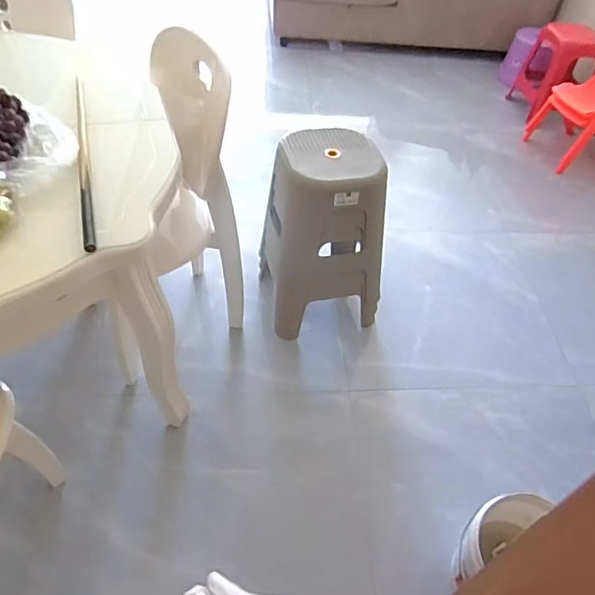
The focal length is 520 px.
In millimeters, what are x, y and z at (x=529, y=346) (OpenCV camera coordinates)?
(804, 174, 1756)

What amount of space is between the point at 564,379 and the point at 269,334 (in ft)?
3.41

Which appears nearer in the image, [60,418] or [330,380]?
[60,418]

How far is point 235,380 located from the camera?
184.1cm

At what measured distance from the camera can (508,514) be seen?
1.17 m

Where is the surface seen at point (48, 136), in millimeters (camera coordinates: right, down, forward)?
(-501, -323, 1124)

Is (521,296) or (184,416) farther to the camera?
(521,296)

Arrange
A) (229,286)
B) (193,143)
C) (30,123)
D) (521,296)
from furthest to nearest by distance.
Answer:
(521,296) > (229,286) > (193,143) > (30,123)

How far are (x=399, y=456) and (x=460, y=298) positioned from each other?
775 mm

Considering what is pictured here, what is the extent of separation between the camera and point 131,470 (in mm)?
1446

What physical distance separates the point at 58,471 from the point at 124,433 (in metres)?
0.18

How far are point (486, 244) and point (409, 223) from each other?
357mm

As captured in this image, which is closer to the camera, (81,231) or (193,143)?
(81,231)

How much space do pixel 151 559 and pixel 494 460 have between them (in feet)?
3.20

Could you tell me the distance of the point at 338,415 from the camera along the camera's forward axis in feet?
5.07

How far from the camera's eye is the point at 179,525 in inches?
54.88

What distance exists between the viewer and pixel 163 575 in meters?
1.32

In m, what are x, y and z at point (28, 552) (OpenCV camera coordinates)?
(-0.644, 0.617, 1.273)

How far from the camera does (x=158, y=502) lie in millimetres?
1417

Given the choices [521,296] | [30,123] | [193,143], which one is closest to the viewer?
[30,123]

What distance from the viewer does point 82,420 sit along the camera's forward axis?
1.51 meters

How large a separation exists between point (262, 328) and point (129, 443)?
604 millimetres

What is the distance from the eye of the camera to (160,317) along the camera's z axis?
1.19 m
